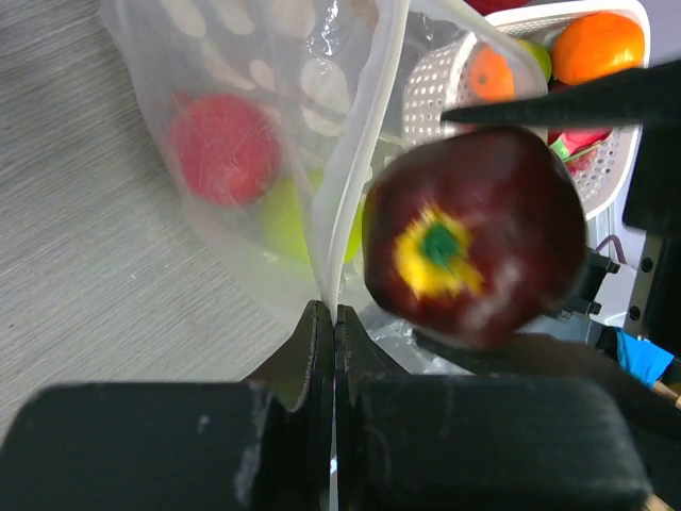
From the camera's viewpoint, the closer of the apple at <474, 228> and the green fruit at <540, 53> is the apple.
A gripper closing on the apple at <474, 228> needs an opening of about 6.9 centimetres.
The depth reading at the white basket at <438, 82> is 34.5 centimetres.
